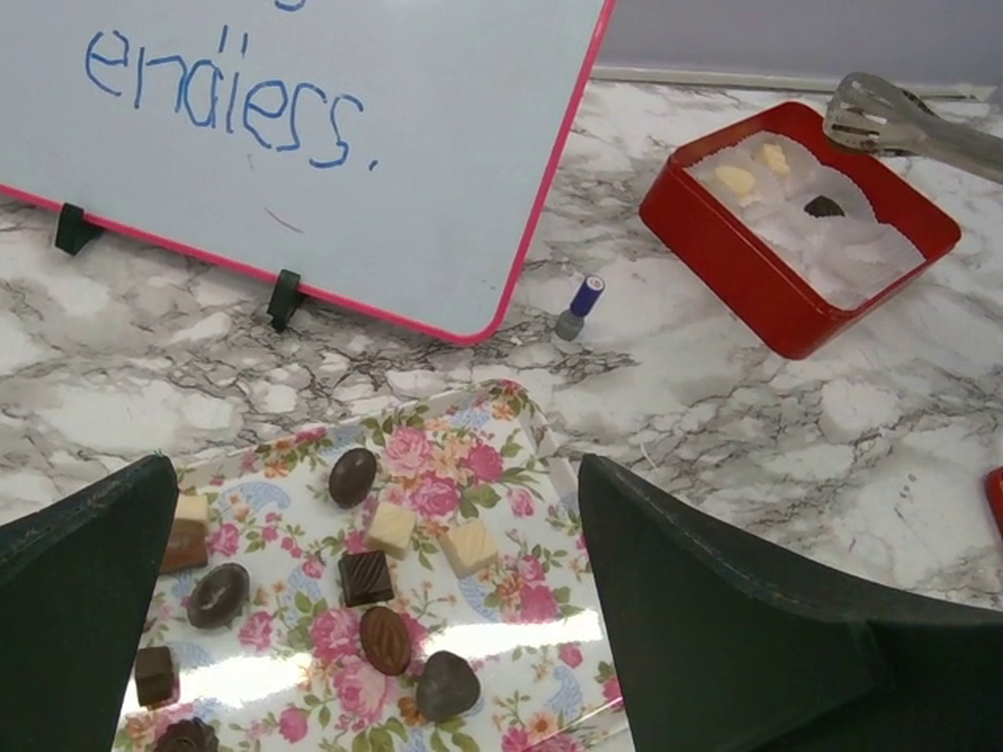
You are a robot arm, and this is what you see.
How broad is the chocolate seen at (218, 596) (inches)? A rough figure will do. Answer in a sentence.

The estimated width of the chocolate seen at (218, 596) is 1 in.

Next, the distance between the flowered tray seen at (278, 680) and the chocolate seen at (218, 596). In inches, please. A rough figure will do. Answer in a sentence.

Between the flowered tray seen at (278, 680) and the chocolate seen at (218, 596), the distance is 2 in.

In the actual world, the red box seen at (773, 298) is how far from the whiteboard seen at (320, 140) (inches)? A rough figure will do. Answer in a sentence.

The direct distance between the red box seen at (773, 298) and the whiteboard seen at (320, 140) works out to 14 in.

